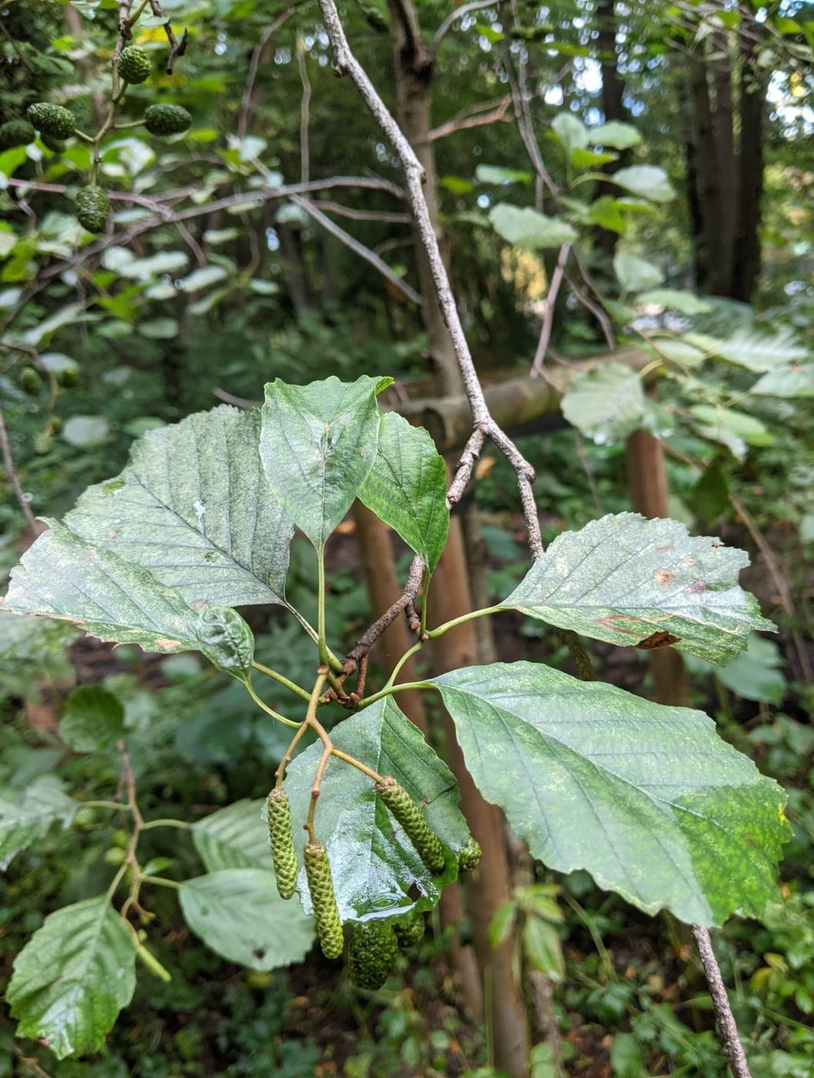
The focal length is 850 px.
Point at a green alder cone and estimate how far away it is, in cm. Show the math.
Position in the image: (323, 899)
Opposite edges: (313, 840), (334, 957)
Size in pixels = sqrt((334 - 313)^2 + (957 - 840)^2) = 119 px
Actual size: about 2.6 cm
Distance from the camera = focal length * actual size / size in pixels = 850 * 2.6 / 119 = 18.6 cm
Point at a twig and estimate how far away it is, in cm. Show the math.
Position in the image: (303, 109)
Opposite edges: (299, 32), (305, 182)
Size in pixels = sqrt((305 - 299)^2 + (182 - 32)^2) = 150 px
Actual size: about 9.7 cm
Distance from the camera = focal length * actual size / size in pixels = 850 * 9.7 / 150 = 55.0 cm
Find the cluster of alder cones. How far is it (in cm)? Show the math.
Position in the image: (323, 896)
Opposite edges: (279, 786), (398, 948)
Size in pixels = sqrt((398 - 279)^2 + (948 - 786)^2) = 201 px
Actual size: about 4.5 cm
Distance from the camera = focal length * actual size / size in pixels = 850 * 4.5 / 201 = 19.0 cm
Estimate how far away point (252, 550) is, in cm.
23.1
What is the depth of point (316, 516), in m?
0.20
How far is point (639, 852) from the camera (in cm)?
18.3
